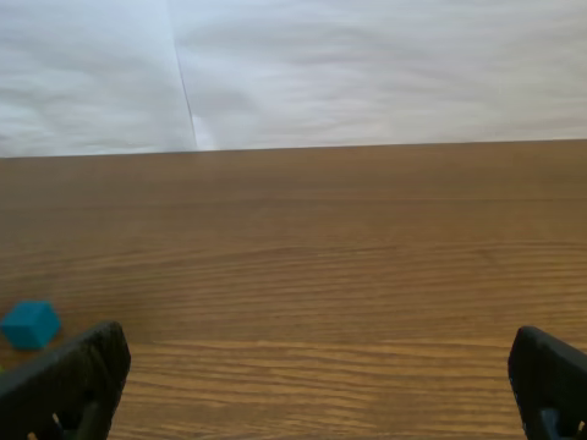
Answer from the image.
**From the blue cube at (31, 323), how far is the point at (289, 175) in centimetres?**
Estimated: 33.8 cm.

**Roughly how far is the white wall at (416, 73) from the point at (371, 121) in the actual scene in centimetres?**
About 9.1 cm apart.

**Give the depth of the point at (202, 124) relative to the camera. Use centimetres.**
It's roughly 62.8 cm from the lens.

**Tell me: the blue cube at (31, 323) or the white wall at (416, 73), which is nearer the camera?**
Going with the blue cube.

**For this image, determine the depth of the point at (431, 124). Use centimetres.**
58.8 cm.

**Camera-to-point at (365, 78) range in centimetres?**
About 56.2 cm.

